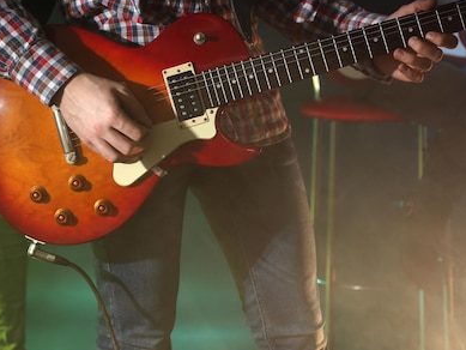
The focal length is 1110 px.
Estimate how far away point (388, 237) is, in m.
1.954
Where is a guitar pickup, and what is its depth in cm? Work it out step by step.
Location: (185, 95)
Endpoints: (175, 66), (195, 125)
Apparent size = √((195 − 175)² + (125 − 66)²) = 62 px
Actual size ≈ 8.4 cm
Distance = focal length × actual size / apparent size = 1110 × 8.4 / 62 = 150.4 cm
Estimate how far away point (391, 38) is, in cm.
147.4
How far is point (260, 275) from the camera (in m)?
1.535
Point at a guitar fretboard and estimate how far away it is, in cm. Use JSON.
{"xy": [339, 50], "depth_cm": 148.8}
